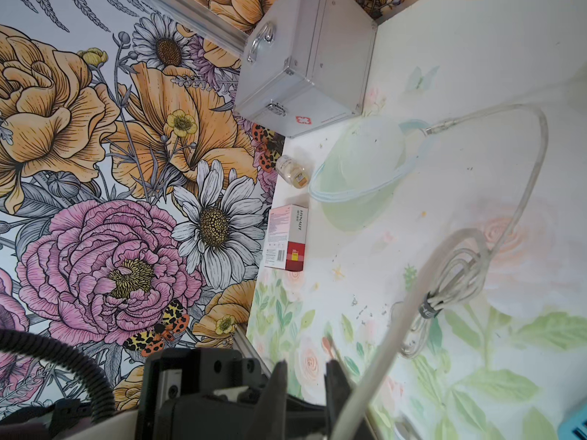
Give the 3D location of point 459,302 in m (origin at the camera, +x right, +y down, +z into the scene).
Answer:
(0.190, 0.088, 0.268)

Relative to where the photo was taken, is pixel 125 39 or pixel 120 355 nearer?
pixel 125 39

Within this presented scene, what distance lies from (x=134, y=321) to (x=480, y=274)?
714 mm

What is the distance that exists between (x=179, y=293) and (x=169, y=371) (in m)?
0.58

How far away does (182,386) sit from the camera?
144 millimetres

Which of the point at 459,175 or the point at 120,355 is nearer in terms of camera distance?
the point at 459,175

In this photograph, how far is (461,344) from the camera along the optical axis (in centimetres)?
26.4

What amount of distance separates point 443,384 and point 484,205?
0.20m

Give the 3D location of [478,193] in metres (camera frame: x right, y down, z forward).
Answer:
(0.216, -0.029, 0.278)

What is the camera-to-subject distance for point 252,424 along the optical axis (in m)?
0.06

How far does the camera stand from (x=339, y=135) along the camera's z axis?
19.92 inches

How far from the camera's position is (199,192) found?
661mm

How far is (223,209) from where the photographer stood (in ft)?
2.29

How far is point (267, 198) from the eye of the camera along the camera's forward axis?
29.91 inches

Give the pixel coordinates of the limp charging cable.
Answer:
[452,275]

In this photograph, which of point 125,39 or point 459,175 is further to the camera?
point 125,39

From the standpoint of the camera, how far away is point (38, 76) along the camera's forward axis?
0.50 m

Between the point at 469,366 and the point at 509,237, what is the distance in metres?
0.14
